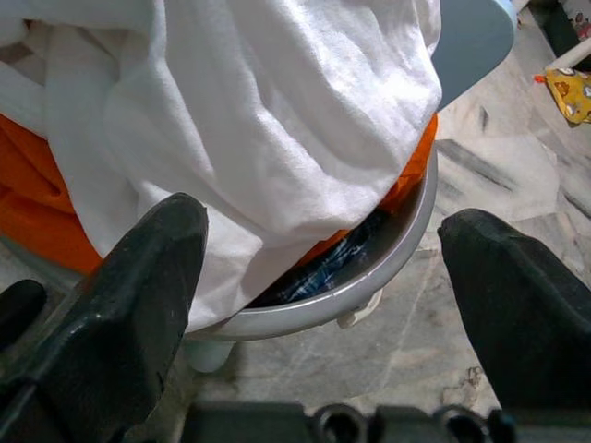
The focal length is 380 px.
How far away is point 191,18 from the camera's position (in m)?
0.13

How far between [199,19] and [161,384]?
0.12 m

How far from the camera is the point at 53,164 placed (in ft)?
0.57

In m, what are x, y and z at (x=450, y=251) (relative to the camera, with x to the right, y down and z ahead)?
(0.042, 0.009, 0.101)

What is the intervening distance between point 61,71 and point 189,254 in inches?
4.70

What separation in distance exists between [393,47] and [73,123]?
5.69 inches

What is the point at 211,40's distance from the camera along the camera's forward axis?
0.445 ft

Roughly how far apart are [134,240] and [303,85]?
0.10 m

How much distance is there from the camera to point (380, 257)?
0.870 feet

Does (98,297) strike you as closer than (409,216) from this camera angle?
Yes

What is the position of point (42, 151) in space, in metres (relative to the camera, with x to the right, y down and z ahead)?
(-0.115, -0.031, 0.173)

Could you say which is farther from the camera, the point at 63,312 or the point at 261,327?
the point at 261,327

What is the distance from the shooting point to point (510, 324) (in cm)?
7.5

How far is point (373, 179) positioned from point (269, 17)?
0.08 meters

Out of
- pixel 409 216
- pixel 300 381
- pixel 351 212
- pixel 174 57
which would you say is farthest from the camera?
pixel 300 381

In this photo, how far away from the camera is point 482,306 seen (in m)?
0.09

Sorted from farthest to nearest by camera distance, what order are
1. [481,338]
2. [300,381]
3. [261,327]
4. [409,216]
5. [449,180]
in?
[449,180], [300,381], [409,216], [261,327], [481,338]

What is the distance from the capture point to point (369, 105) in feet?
0.53

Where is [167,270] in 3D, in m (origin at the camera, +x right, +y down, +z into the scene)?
(-0.025, 0.010, 0.073)

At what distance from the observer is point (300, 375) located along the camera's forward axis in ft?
2.54

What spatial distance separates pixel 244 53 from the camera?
0.14 meters

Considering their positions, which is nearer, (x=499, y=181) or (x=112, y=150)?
(x=112, y=150)

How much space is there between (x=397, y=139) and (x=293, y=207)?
0.190ft
